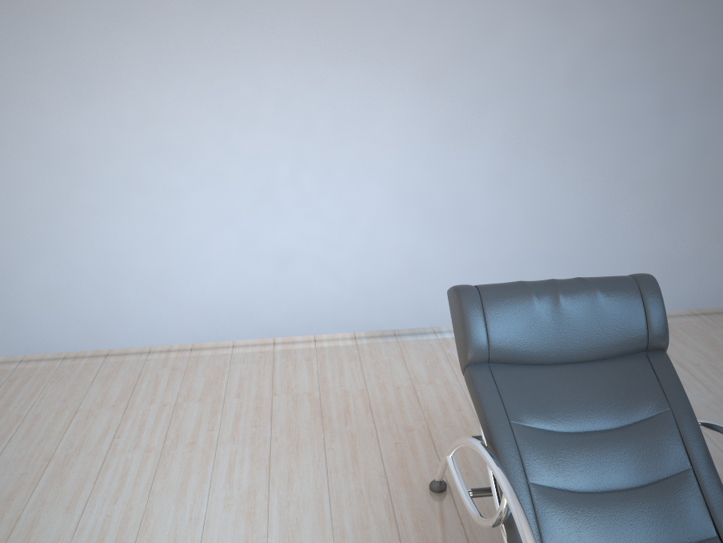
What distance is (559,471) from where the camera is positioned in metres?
2.17

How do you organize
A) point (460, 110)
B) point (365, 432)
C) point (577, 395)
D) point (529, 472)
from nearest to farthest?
point (529, 472), point (577, 395), point (365, 432), point (460, 110)

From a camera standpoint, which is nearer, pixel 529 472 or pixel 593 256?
pixel 529 472

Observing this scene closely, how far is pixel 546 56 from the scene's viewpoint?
394 centimetres

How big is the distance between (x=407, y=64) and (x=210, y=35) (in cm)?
106

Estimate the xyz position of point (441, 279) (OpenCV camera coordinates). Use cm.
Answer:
(48, 5, 431)

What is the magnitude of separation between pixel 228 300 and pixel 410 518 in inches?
75.5

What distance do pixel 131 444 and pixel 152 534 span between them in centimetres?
69

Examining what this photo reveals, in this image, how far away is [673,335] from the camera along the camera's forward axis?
14.1 ft

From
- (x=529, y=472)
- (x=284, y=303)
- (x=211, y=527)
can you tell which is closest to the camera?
(x=529, y=472)

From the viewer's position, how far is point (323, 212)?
4101mm

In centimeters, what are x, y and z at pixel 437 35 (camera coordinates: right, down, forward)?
(41, -127, 384)

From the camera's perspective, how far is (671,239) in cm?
438

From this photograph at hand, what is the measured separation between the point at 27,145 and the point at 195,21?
1.13 m

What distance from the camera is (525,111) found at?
4.03 m

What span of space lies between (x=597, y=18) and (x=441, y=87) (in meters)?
0.93

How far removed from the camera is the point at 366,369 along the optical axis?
3982 millimetres

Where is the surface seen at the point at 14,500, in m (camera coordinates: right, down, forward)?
(-1.45, 0.96, 2.96)

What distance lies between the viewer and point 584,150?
13.6ft

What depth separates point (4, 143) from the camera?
3.80m

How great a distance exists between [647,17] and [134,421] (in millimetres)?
3477

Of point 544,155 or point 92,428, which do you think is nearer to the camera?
point 92,428

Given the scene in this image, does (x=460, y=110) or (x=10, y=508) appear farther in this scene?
(x=460, y=110)
